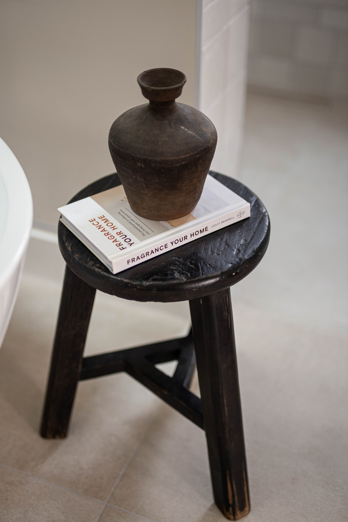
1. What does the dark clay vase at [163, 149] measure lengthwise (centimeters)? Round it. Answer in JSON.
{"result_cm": 19}
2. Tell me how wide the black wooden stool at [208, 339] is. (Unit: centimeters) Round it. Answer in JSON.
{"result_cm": 27}
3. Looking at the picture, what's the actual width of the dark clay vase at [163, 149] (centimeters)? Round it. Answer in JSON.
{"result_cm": 13}
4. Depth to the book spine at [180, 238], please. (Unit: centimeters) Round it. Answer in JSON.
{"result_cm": 93}
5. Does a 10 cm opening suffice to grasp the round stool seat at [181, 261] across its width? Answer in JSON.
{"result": false}
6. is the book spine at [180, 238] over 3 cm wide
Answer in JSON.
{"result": false}
